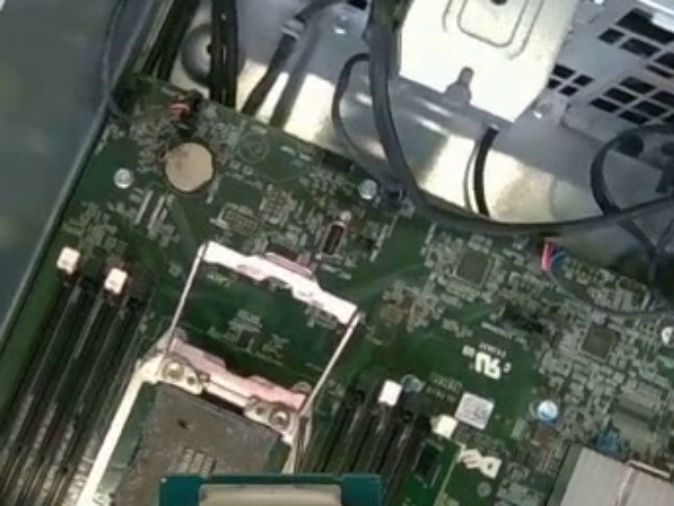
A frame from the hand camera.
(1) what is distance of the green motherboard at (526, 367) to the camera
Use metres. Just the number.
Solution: 0.327
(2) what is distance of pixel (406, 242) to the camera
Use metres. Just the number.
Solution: 0.326
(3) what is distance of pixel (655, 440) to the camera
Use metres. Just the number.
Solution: 0.330
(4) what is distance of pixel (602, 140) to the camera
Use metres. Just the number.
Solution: 0.359
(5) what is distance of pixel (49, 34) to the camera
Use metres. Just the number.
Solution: 0.224
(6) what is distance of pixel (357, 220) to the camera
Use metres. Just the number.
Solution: 0.324
